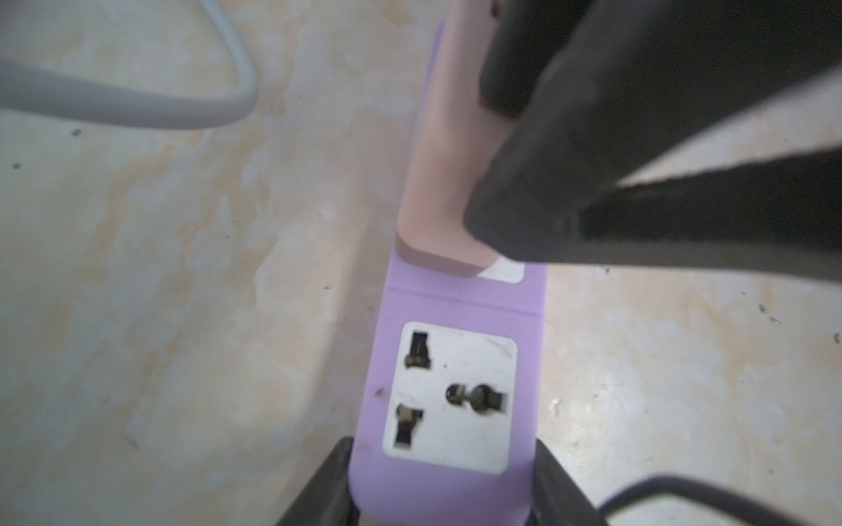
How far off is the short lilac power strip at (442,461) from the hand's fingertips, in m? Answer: Roughly 0.03 metres.
